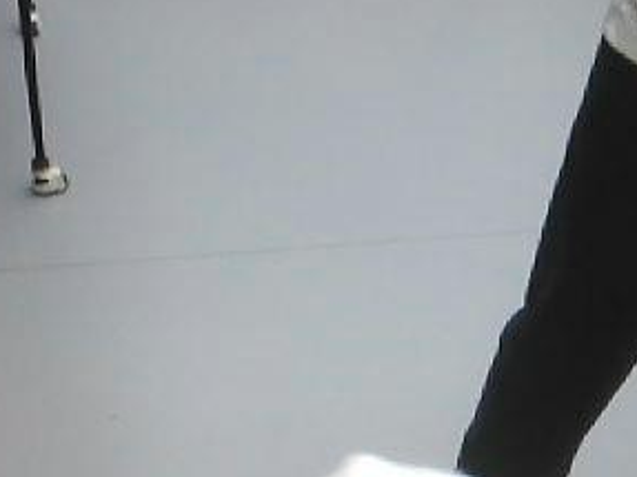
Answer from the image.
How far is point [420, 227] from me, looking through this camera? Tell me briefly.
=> 2.23 m or so.
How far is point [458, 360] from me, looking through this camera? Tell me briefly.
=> 1.87 m or so.
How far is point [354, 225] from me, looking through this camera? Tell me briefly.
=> 2.22 m or so.
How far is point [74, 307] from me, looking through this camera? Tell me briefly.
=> 1.96 m or so.
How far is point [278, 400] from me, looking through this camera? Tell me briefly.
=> 1.77 m or so.
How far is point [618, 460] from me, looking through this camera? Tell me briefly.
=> 1.62 m or so.
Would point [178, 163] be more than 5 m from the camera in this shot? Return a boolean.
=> False
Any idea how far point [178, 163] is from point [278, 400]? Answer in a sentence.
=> They're about 0.80 m apart.
